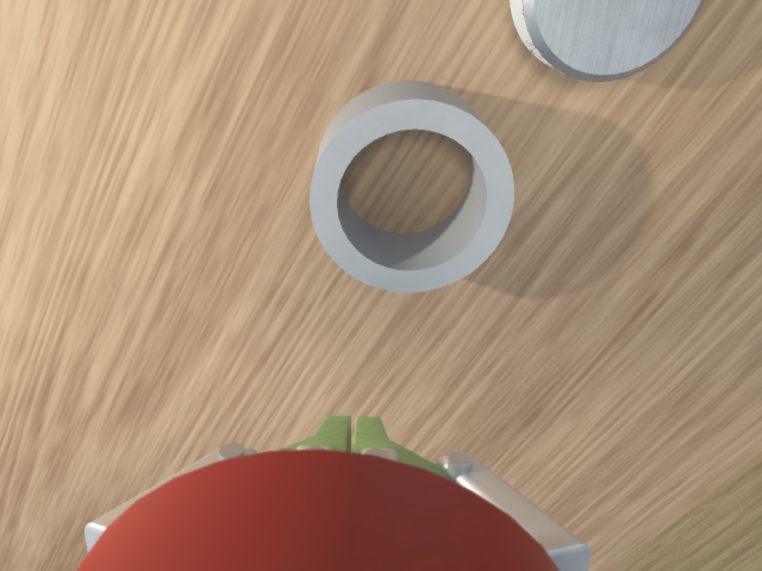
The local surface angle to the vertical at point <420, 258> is 0 deg.
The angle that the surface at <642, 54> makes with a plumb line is 90 deg.
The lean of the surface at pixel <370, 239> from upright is 0 deg.
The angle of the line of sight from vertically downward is 30 deg.
